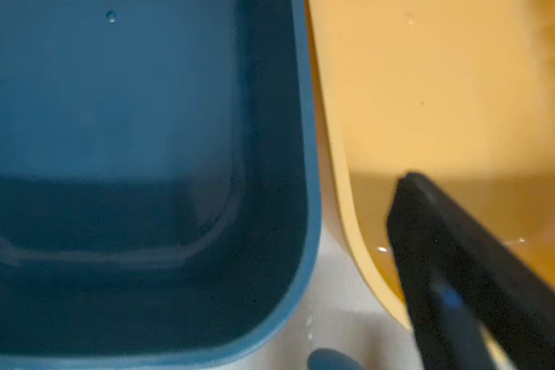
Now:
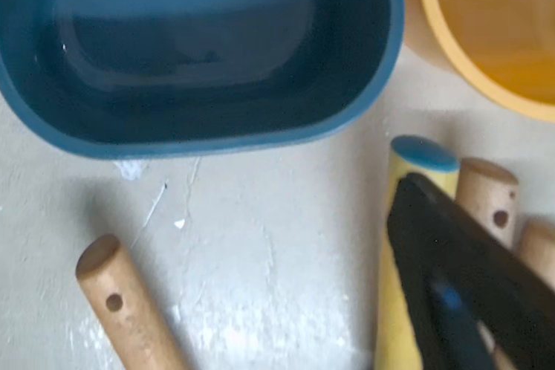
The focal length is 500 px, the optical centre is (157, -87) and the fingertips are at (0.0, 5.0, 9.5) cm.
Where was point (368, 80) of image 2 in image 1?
[287, 286]
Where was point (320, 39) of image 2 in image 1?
[244, 225]
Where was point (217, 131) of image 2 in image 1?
[123, 341]
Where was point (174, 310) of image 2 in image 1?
out of view
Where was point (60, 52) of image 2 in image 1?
out of view
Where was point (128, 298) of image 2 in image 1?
out of view
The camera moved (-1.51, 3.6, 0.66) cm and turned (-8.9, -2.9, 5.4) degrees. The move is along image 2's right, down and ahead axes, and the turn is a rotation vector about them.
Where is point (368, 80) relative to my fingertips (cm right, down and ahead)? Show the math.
In image 1: (287, 286)
Lens distortion: small, but non-square pixels can throw off triangulation
Depth by eye ≈ 18.9 cm
Right of the camera ≈ 8.0 cm
Down from the camera ≈ 5.9 cm
Offset = (right, down, depth) - fingertips = (8.0, 5.9, 18.9) - (0.0, 5.0, 9.5) = (8.0, 0.9, 9.4) cm
Is that point where the fingertips would close? no
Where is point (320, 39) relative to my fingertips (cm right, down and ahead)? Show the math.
In image 1: (244, 225)
Lens distortion: small, but non-square pixels can throw off triangulation
Depth by eye ≈ 24.3 cm
Right of the camera ≈ 8.0 cm
Down from the camera ≈ 5.7 cm
Offset = (right, down, depth) - fingertips = (8.0, 5.7, 24.3) - (0.0, 5.0, 9.5) = (8.0, 0.7, 14.8) cm
Is that point where the fingertips would close? no
